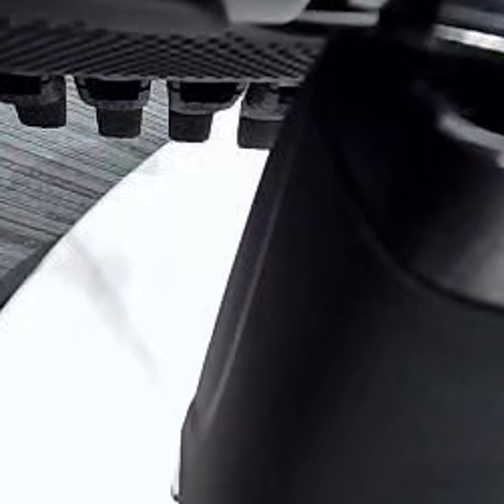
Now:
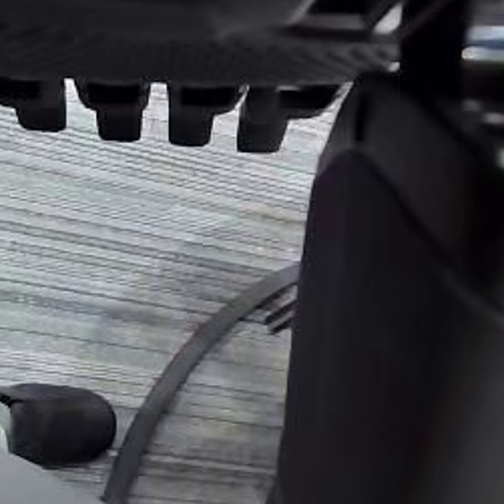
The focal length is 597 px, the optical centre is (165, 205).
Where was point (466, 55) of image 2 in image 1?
moved
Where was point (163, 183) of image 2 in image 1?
hidden
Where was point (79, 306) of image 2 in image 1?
out of view
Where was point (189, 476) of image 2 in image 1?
hidden
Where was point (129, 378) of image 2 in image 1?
out of view
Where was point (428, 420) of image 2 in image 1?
on the gripper
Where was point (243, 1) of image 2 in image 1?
on the gripper
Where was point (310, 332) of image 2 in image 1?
on the gripper
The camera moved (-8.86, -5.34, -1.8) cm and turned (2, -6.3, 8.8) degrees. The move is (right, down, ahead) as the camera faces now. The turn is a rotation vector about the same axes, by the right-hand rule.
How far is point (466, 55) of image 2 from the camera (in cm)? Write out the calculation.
Match in image 1: it moved, so can't triangulate
Estimated depth: about 5.6 cm
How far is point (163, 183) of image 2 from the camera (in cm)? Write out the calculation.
Match in image 1: hidden, so can't triangulate
Estimated depth: about 68.0 cm
